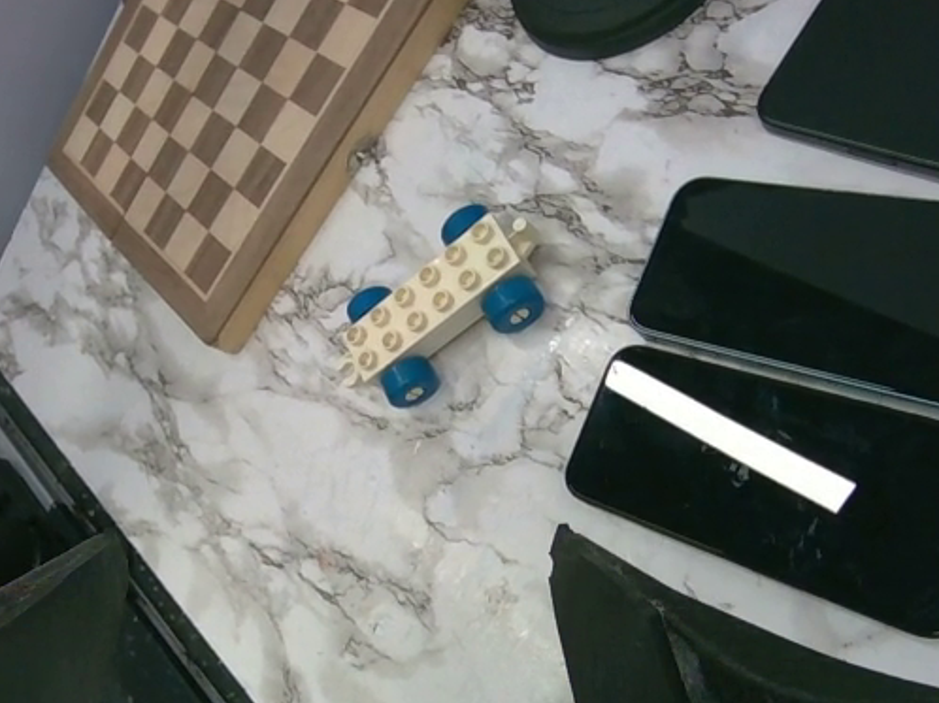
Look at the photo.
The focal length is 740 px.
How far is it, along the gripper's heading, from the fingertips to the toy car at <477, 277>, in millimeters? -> 197 millimeters
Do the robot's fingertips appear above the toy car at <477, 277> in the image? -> no
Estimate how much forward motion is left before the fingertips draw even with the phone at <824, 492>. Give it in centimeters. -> 7.7 centimeters
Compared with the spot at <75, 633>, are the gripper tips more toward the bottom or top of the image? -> top
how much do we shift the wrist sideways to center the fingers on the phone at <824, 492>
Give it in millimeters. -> right 173 millimeters
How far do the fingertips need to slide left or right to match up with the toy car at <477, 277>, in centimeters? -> right 5.8 centimeters
